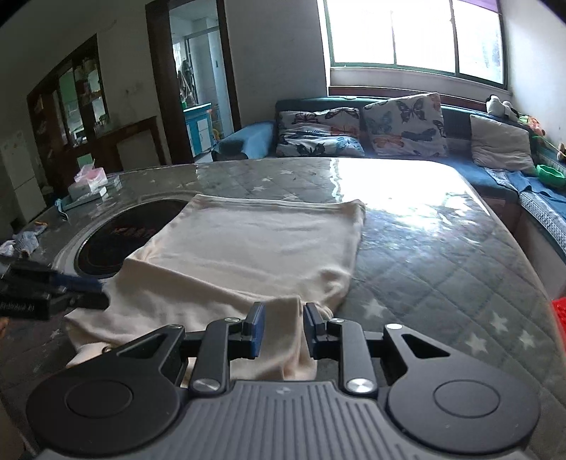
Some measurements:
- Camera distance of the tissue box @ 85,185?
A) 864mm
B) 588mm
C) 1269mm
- B
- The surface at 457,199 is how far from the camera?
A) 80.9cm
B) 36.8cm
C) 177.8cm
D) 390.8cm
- B
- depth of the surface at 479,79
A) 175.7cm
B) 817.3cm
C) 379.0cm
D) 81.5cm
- A
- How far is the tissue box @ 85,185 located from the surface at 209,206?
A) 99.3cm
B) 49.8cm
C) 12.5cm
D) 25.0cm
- B
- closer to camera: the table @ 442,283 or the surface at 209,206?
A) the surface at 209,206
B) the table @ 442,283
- B
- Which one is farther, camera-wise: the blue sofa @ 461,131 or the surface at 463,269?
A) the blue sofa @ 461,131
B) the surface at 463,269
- A
